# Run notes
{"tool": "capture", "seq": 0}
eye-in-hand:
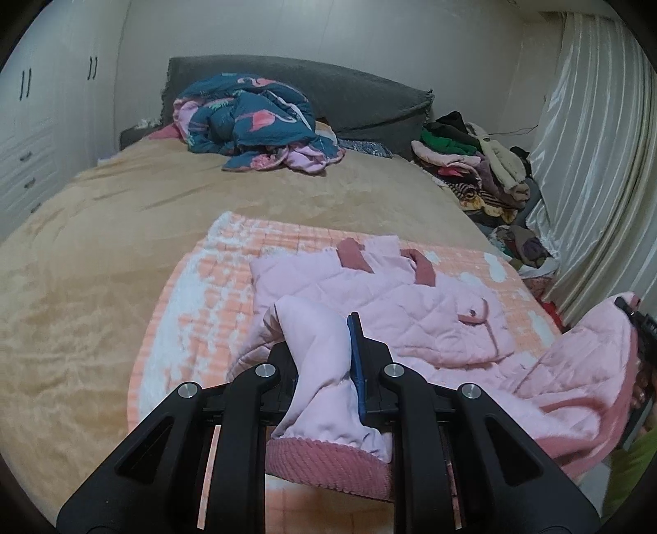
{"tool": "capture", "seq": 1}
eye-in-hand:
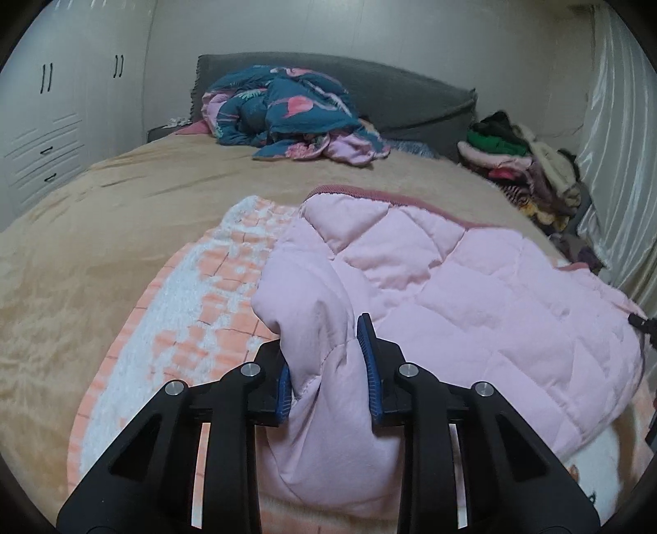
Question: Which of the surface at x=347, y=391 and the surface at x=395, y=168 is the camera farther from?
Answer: The surface at x=395, y=168

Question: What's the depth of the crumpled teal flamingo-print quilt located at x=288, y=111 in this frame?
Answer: 32 inches

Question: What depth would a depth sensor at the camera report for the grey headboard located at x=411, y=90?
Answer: 56 inches

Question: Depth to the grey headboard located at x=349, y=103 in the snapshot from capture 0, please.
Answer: 64 inches

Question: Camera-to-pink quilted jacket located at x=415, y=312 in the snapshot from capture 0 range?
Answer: 15 inches

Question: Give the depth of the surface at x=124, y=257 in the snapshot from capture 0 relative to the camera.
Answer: 17 inches

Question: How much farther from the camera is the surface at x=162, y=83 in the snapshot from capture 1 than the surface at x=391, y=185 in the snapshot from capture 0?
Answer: 13 inches

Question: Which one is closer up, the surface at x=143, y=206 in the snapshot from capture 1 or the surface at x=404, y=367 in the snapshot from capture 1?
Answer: The surface at x=404, y=367 in the snapshot from capture 1

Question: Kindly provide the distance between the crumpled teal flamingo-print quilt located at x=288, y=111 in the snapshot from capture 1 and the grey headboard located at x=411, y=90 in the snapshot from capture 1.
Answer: 46 inches

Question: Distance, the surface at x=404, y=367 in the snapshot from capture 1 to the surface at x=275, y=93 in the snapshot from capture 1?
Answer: 42 inches

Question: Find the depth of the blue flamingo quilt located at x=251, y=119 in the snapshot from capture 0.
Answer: 36 inches

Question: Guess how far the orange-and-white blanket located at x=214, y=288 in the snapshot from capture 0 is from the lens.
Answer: 17 inches

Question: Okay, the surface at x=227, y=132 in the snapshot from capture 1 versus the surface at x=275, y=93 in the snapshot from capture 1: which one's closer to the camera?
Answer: The surface at x=275, y=93 in the snapshot from capture 1

